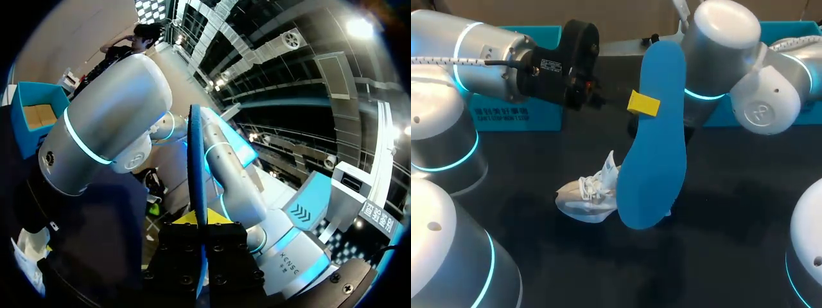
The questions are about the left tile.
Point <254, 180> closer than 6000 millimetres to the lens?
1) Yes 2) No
1)
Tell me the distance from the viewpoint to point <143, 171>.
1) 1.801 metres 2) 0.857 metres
1)
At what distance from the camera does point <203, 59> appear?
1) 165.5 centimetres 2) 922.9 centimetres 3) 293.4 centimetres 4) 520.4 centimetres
4)
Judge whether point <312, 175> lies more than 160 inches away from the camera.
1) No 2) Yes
1)
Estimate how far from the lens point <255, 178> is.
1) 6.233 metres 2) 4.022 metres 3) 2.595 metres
3)
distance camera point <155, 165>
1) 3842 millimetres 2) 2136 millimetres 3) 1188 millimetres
2)
